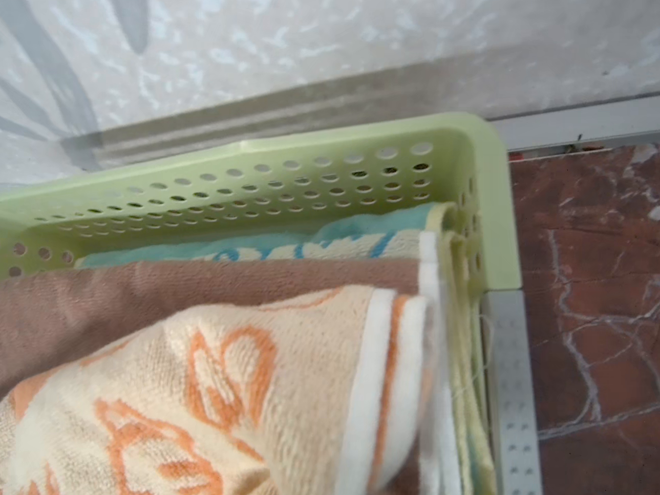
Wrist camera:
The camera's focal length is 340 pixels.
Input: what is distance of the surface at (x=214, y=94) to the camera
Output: Around 216 millimeters.
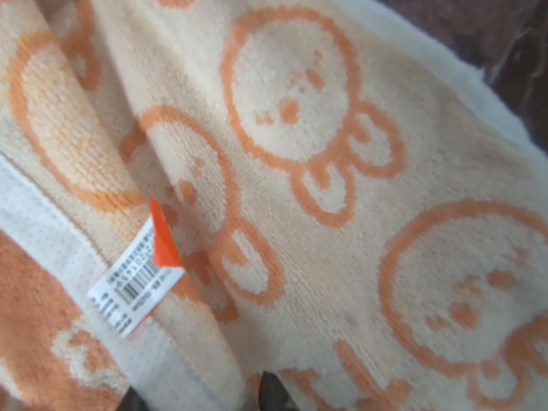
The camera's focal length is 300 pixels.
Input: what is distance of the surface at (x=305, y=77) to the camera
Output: Around 101 millimeters.
